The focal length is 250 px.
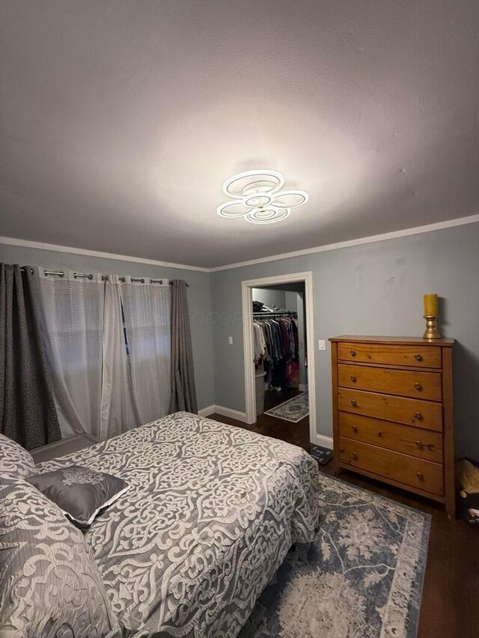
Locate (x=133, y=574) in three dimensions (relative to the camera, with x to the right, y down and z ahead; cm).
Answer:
(-39, 94, 92)

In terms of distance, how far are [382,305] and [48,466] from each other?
9.89ft

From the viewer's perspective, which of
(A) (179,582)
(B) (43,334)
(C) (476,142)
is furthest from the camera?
(B) (43,334)

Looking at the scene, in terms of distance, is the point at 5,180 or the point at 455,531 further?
the point at 455,531

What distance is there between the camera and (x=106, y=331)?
9.08 ft

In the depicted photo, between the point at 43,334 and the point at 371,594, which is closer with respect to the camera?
the point at 371,594

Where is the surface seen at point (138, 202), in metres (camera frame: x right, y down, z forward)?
(-0.64, -0.73, 1.58)

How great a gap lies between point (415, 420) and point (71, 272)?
3.38 m

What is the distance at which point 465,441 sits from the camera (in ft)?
7.06

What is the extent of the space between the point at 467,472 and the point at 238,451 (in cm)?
189

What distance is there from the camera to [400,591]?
1385 mm

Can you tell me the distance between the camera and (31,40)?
647 millimetres

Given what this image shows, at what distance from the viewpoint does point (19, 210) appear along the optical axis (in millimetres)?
1663

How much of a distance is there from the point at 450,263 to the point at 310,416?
2.13 meters

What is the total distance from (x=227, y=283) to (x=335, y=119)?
2.88 metres

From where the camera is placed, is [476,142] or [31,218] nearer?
[476,142]

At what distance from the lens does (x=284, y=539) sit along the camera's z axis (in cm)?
137

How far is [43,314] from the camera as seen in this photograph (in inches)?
91.5

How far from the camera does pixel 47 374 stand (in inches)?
90.0

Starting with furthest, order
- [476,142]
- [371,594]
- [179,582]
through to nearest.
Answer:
[371,594] → [476,142] → [179,582]

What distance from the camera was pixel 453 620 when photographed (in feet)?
4.13

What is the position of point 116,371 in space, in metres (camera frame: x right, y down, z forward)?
(-1.40, 0.59, 2.84)

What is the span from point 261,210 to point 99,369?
238 centimetres
